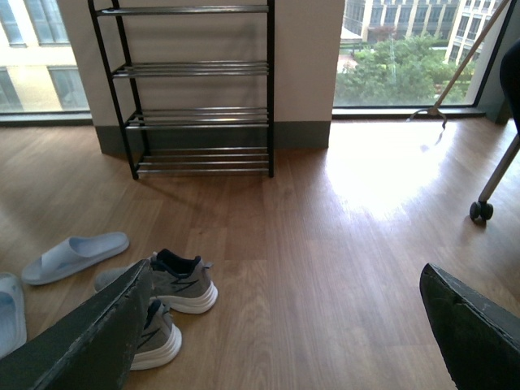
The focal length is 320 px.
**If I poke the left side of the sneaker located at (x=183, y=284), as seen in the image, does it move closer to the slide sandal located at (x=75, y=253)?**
No

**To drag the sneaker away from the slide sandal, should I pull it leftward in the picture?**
No

